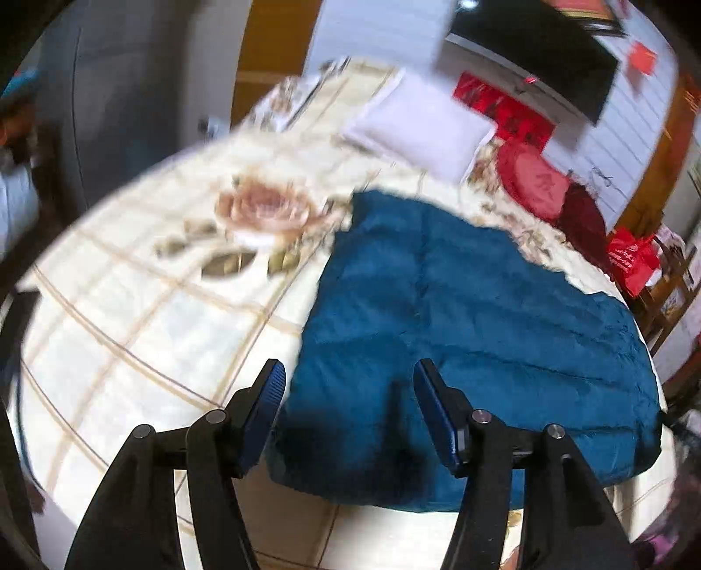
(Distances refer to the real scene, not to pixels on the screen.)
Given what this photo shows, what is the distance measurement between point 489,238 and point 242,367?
0.890 ft

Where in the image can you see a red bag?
(630, 259)

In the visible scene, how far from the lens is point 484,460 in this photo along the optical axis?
55mm

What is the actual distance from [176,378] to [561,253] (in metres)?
0.90

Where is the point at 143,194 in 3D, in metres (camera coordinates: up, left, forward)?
(0.163, 0.336, 0.320)

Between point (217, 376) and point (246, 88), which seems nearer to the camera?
point (217, 376)

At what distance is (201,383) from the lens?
180mm

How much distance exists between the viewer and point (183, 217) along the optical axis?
306mm

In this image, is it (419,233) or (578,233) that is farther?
(578,233)

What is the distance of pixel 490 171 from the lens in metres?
0.90

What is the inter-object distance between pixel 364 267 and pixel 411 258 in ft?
0.14

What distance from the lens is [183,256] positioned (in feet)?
0.86

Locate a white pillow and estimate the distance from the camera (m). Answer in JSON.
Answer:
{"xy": [421, 127], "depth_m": 0.656}

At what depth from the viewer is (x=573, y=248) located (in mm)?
846

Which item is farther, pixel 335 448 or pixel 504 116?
pixel 504 116

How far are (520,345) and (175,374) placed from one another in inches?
11.09

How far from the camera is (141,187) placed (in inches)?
13.00

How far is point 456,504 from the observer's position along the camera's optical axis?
12.3 cm

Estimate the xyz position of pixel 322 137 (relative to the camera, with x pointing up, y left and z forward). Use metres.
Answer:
(0.447, 0.080, 0.671)

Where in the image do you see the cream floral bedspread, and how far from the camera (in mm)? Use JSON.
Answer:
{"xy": [144, 315], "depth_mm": 200}
